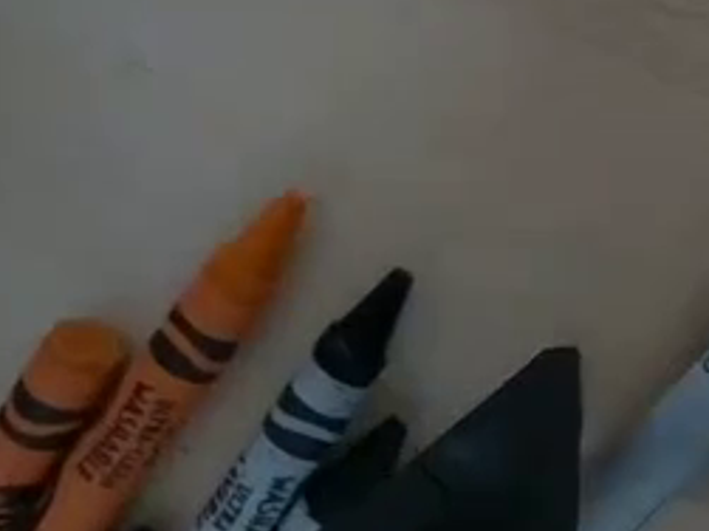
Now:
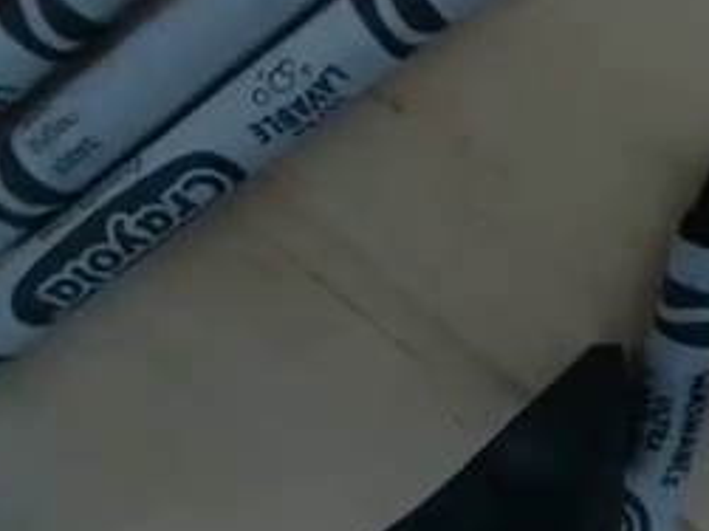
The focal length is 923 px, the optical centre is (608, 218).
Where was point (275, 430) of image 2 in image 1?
out of view
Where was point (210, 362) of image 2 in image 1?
out of view
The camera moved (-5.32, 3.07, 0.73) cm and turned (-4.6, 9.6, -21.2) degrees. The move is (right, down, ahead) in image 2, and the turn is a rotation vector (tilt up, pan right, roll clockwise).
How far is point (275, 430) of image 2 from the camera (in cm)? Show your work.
Same point in image 1: out of view, so can't triangulate
Estimated depth: about 10.7 cm
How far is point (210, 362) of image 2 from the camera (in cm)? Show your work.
Same point in image 1: out of view, so can't triangulate
Estimated depth: about 10.5 cm
